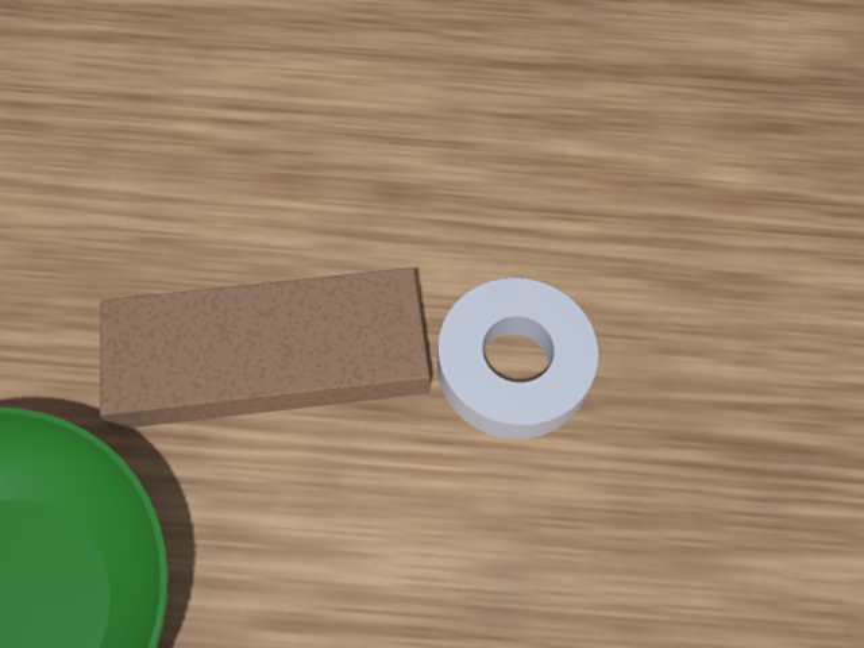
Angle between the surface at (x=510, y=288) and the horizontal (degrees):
0
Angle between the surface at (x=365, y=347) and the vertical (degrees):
90
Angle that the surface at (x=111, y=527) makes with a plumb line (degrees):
56
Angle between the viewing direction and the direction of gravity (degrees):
25
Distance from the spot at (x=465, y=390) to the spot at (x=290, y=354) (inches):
3.0
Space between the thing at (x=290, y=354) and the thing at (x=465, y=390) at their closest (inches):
0.2
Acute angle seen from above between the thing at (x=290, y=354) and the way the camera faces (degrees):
79
